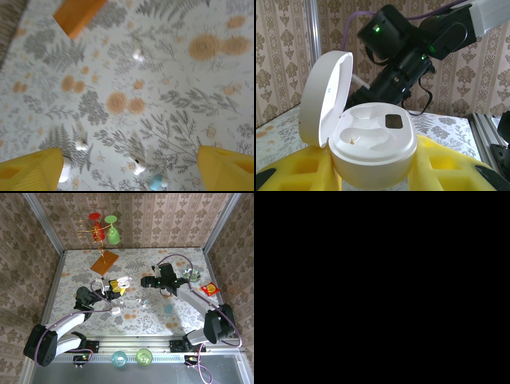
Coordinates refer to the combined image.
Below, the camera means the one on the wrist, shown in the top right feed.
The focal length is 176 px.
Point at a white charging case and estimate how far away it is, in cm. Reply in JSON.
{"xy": [376, 147], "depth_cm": 6.9}
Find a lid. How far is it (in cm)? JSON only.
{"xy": [322, 98], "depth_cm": 6.8}
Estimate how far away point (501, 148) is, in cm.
49.4
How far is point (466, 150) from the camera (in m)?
0.496
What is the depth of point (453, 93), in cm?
71.5
